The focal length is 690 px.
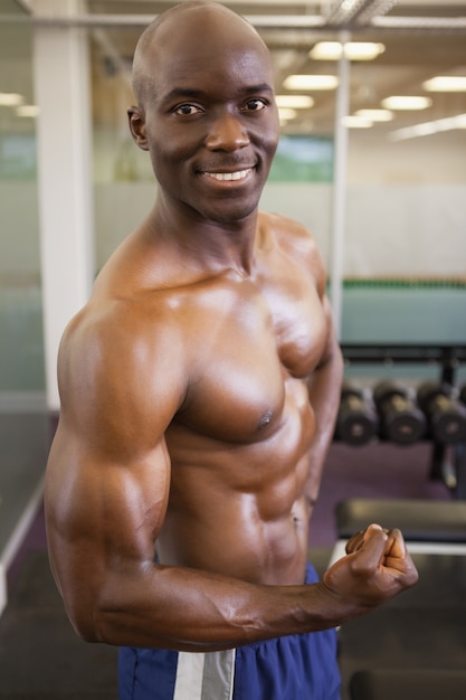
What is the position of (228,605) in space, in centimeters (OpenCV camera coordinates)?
(-1, 33, 88)

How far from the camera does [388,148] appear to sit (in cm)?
409

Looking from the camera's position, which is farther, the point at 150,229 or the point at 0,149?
the point at 0,149

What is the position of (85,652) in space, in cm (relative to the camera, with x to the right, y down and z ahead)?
(-40, 83, 189)

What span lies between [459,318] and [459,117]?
46.7 inches

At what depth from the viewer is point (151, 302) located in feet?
2.94

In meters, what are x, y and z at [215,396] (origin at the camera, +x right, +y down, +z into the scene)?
(-0.02, 0.06, 0.93)

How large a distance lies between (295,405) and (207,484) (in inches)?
8.0

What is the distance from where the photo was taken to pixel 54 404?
431 centimetres

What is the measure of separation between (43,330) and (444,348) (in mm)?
1835

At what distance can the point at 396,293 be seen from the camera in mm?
4266

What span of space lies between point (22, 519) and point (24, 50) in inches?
74.4

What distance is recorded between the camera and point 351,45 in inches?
155

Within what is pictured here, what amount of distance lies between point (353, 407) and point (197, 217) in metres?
2.00

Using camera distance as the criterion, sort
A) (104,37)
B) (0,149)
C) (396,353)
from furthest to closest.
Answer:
(104,37) > (396,353) > (0,149)

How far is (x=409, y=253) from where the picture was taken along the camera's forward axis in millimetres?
4234

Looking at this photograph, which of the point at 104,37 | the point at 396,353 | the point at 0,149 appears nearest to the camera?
the point at 0,149

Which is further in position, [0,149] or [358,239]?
[358,239]

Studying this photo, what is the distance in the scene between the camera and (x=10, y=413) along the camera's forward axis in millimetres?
2604

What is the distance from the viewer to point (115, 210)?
13.7ft

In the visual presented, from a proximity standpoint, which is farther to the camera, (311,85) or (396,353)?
(311,85)

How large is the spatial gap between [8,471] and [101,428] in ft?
6.41

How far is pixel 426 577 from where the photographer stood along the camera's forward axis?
1.93 m
